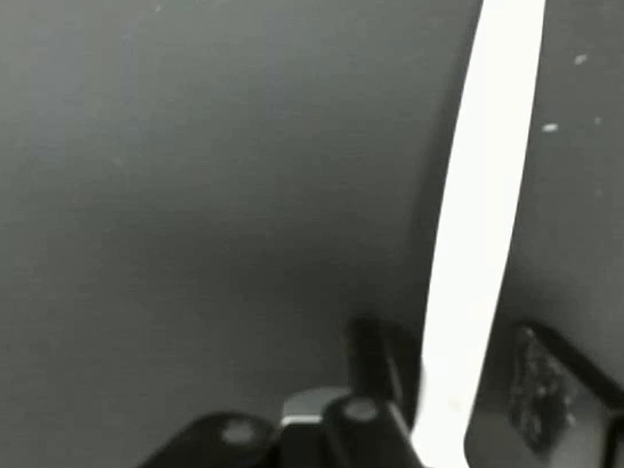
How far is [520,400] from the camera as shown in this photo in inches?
6.71

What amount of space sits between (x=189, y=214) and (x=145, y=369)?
0.120 feet

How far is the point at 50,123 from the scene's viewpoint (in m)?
0.167

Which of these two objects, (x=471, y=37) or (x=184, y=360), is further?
(x=184, y=360)

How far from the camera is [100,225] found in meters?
0.172

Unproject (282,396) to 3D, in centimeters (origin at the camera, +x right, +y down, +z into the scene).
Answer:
(-0.6, 3.5, 17.9)

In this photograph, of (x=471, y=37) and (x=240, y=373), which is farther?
(x=240, y=373)

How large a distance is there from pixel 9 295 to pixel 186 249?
40mm

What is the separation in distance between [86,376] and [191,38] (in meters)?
0.076

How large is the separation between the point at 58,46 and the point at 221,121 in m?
0.034

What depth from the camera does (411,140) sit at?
0.536ft

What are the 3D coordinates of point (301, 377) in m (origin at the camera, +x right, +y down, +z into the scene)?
(-0.002, 0.031, 0.178)

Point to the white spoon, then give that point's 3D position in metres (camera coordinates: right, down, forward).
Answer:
[485,162], at (0.033, -0.013, 0.159)

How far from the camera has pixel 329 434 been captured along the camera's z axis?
0.394 feet

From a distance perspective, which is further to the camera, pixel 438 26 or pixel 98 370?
pixel 98 370

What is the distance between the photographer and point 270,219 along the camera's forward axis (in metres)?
0.169

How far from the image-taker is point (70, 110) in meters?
0.166

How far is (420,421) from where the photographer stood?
169 millimetres
